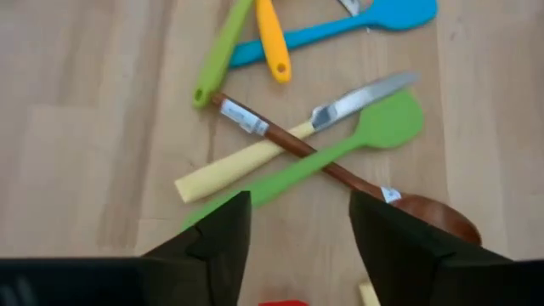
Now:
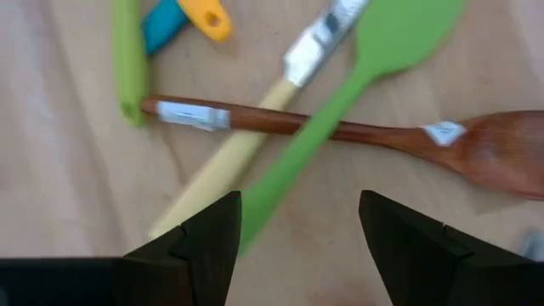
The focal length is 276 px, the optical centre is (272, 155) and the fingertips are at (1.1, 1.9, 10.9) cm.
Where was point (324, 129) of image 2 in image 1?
[321, 163]
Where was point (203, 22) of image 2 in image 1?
[275, 67]
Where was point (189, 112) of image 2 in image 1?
[242, 114]
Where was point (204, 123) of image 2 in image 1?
[248, 125]
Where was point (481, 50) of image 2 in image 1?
[424, 157]
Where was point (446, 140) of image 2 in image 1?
[390, 199]
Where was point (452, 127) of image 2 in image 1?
[395, 193]
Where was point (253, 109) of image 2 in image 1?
[284, 131]
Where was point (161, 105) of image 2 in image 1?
[226, 102]
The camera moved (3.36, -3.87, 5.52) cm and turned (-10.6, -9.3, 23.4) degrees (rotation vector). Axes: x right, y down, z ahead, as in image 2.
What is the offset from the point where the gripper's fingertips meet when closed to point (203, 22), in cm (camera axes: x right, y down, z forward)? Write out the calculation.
Match in image 1: (275, 67)
Lens distortion: small
Without the rotation = (275, 67) rotated by (10.6, 9.3, -23.4) degrees = (272, 5)
Shift in x = 272 − 203 = 69 px
Pixels from centre = 272 − 272 = 0 px
Depth = (focal length × move right − pixels from centre × move ahead) / shift = (276 × 3.36 − 0 × 5.52) / 69 = (927.36 − 0) / 69 = 927.36 / 69 = 13.4 cm
Right of the camera = (x − centre x) × depth / focal length = (203 − 272) × 13.4 / 276 = -3.4 cm
Down from the camera = (y − centre y) × depth / focal length = (22 − 155) × 13.4 / 276 = -6.5 cm
Offset = (right, down, depth) − fingertips = (-3.4, -6.5, 13.4) − (1.1, 1.9, 10.9) = (-4.5, -8.4, 2.5) cm
Is that point where the fingertips would close? no
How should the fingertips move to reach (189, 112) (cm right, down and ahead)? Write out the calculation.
Match in image 1: (242, 114)
Lens distortion: small
Without the rotation = (242, 114) rotated by (10.6, 9.3, -23.4) degrees = (261, 69)
Shift in x = 261 − 189 = 72 px
Pixels from centre = 261 − 272 = -11 px
Depth = (focal length × move right − pixels from centre × move ahead) / shift = (276 × 3.36 − (-11) × 5.52) / 72 = (927.36 − (-60.72)) / 72 = 988.08 / 72 = 13.7 cm
Right of the camera = (x − centre x) × depth / focal length = (189 − 272) × 13.7 / 276 = -4.1 cm
Down from the camera = (y − centre y) × depth / focal length = (112 − 155) × 13.7 / 276 = -2.1 cm
Offset = (right, down, depth) − fingertips = (-4.1, -2.1, 13.7) − (1.1, 1.9, 10.9) = (-5.2, -4.0, 2.8) cm
Is that point where the fingertips would close? no
